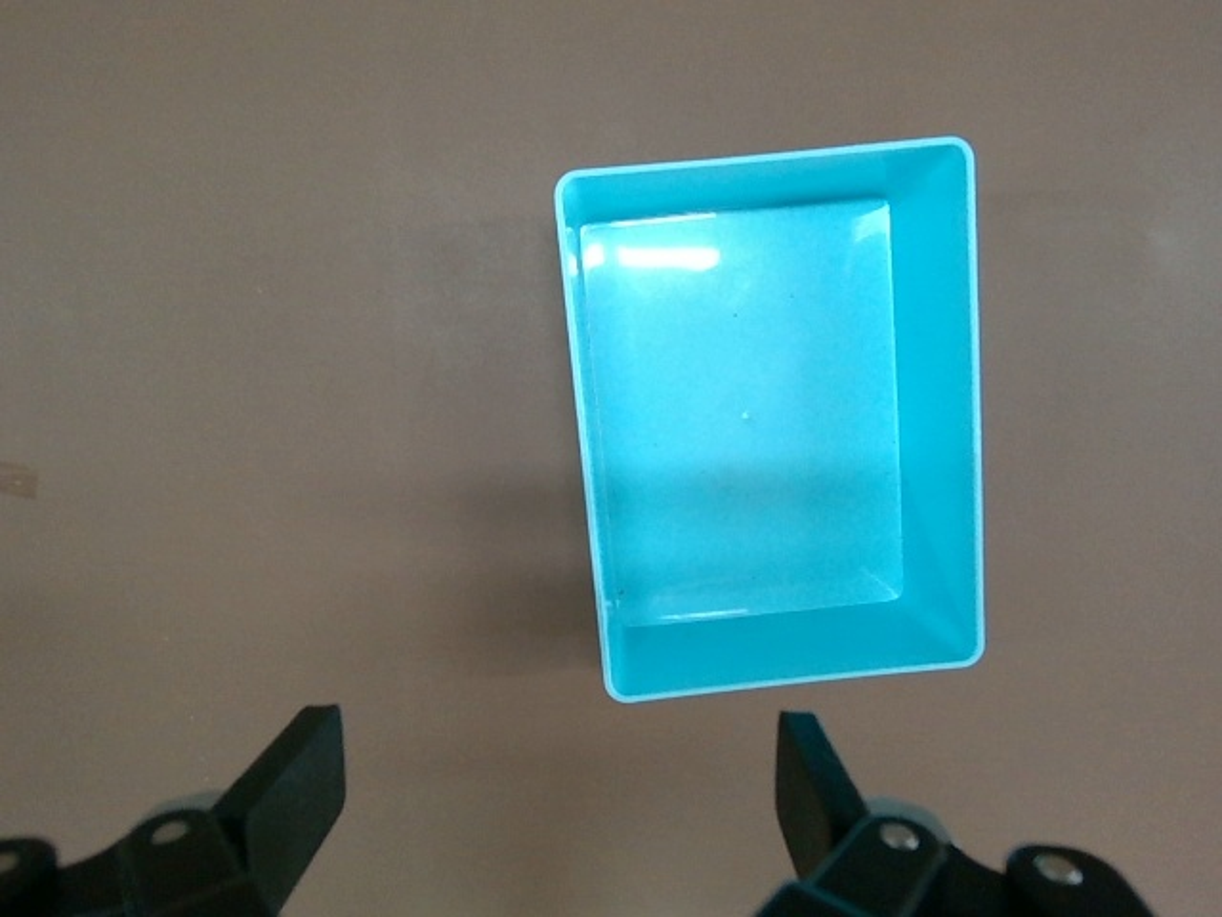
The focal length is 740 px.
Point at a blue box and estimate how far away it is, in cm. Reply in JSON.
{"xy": [774, 306], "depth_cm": 52.7}
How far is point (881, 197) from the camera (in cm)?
51.6
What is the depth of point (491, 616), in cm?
55.2
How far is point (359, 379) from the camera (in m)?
0.53
